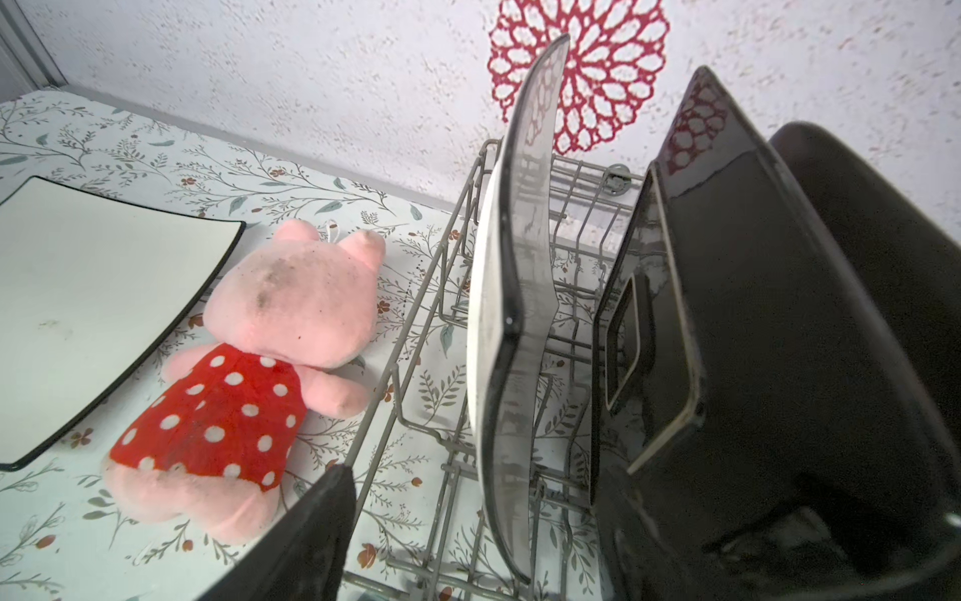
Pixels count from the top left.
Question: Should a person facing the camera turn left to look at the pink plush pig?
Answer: no

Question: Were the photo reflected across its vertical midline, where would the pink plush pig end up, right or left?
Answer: right

